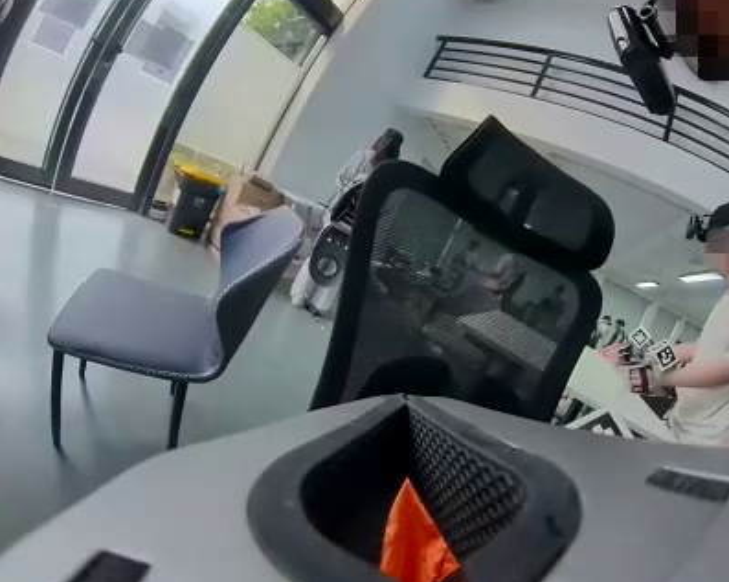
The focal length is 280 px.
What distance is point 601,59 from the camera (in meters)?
1.75

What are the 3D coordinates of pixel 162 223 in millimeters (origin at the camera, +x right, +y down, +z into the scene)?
(-1910, -576, 2331)

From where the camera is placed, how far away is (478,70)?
2.65 metres

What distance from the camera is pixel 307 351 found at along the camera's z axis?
5.771ft

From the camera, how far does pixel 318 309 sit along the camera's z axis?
7.624 ft

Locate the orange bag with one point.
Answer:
(419, 566)

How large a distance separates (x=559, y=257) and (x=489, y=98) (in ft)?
9.99

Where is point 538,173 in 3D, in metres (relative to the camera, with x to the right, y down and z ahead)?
(0.298, -0.200, 0.390)

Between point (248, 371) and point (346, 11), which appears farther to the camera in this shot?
point (346, 11)

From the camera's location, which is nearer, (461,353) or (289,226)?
(461,353)

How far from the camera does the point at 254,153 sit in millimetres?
2688

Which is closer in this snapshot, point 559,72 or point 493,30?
point 559,72

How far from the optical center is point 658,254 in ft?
10.11

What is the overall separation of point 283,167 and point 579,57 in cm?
361.4

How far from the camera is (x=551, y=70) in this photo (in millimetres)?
2127

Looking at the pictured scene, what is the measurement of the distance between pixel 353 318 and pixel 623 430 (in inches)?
25.13

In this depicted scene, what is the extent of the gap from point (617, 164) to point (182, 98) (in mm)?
3966

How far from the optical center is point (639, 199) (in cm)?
230.5
